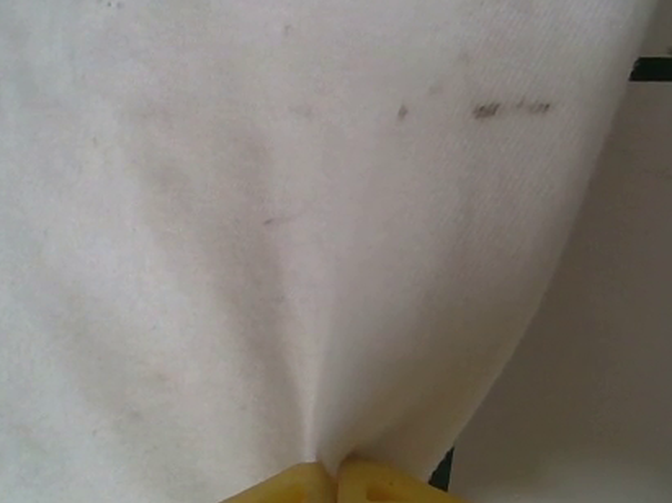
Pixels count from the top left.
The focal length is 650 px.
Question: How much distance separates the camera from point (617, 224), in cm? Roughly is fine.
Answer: 11

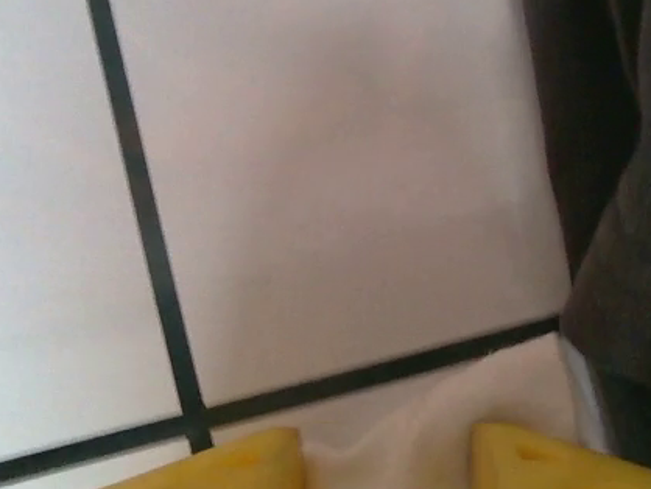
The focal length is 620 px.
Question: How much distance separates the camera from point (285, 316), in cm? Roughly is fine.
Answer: 10

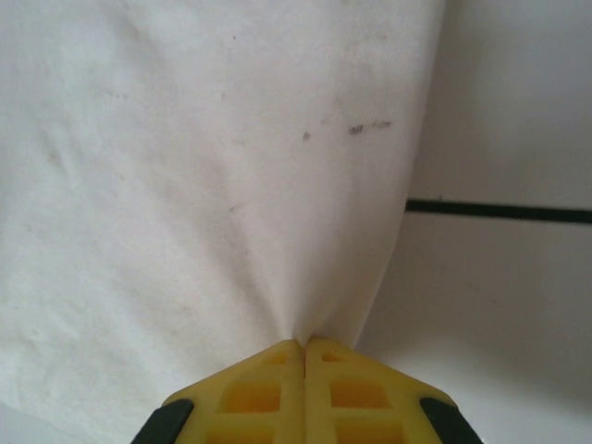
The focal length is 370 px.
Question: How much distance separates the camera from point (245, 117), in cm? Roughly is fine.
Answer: 13

